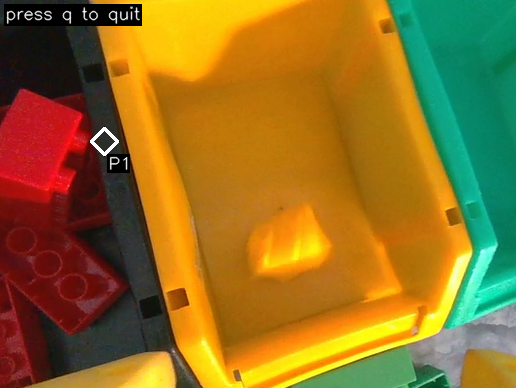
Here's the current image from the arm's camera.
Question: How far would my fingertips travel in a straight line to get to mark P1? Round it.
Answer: 11 centimetres

